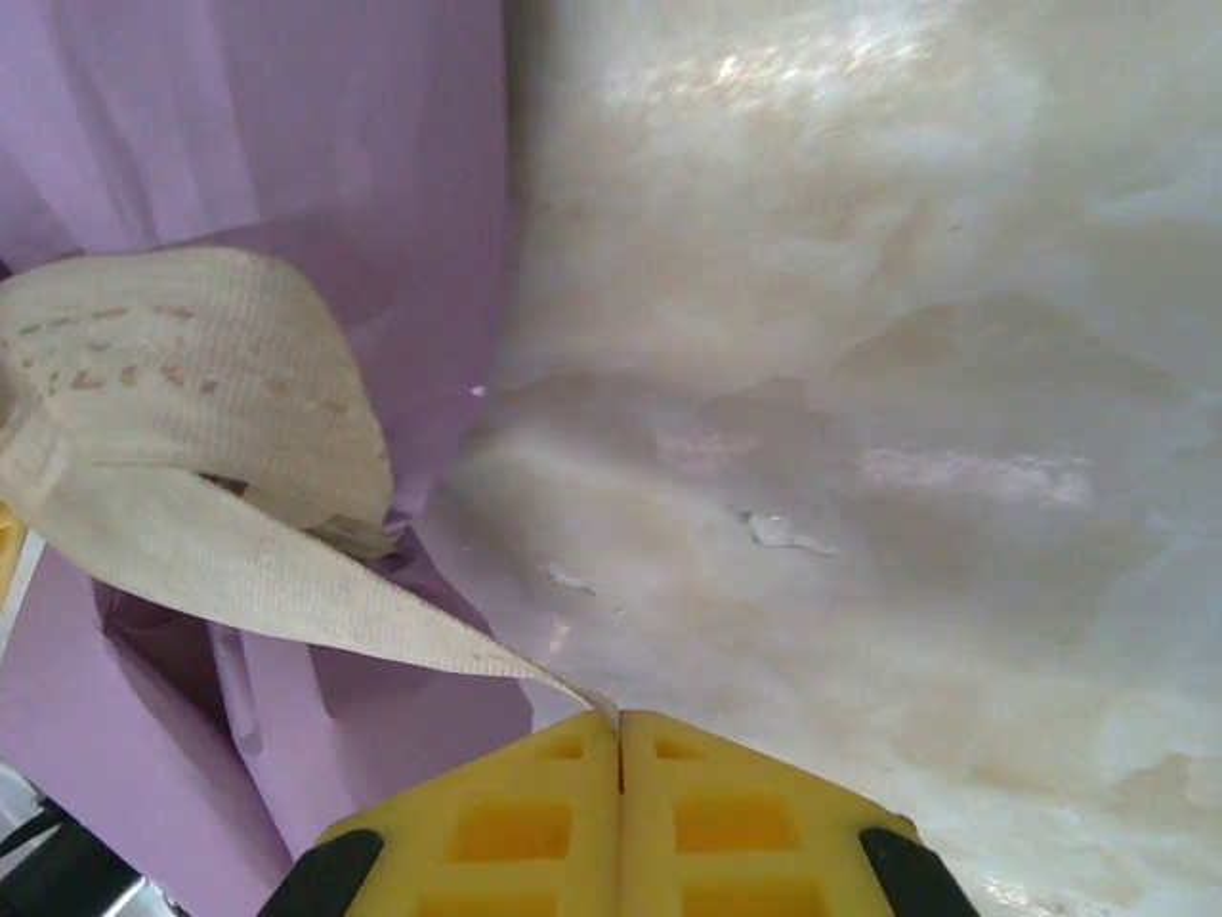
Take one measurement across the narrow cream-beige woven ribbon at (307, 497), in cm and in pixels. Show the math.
Physical size: about 3.8 cm
Edges: (275, 634), (344, 341)
Apparent size = sqrt((344 - 275)^2 + (634 - 341)^2) = 301 px
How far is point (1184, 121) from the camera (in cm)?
8.0
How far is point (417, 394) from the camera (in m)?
0.115
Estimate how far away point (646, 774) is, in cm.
7.4
